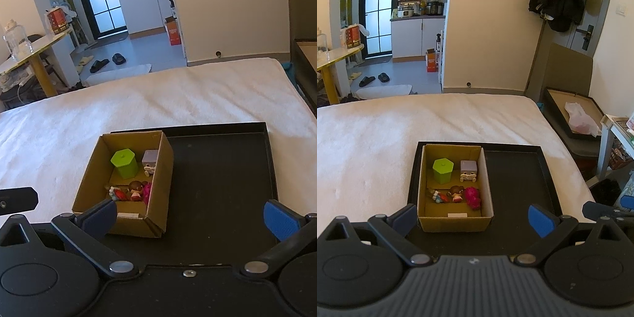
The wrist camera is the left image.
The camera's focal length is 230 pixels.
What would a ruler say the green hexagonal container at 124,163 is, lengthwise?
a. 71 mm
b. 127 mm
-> a
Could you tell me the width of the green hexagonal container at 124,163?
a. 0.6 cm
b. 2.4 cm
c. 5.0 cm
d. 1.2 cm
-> c
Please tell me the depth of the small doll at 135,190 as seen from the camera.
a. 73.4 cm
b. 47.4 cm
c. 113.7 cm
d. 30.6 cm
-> b
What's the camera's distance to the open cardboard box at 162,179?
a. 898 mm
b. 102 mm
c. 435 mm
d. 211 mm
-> c
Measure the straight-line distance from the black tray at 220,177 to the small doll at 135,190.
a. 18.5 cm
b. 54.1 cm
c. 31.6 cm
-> a
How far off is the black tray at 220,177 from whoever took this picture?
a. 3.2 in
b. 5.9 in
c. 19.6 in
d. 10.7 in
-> c
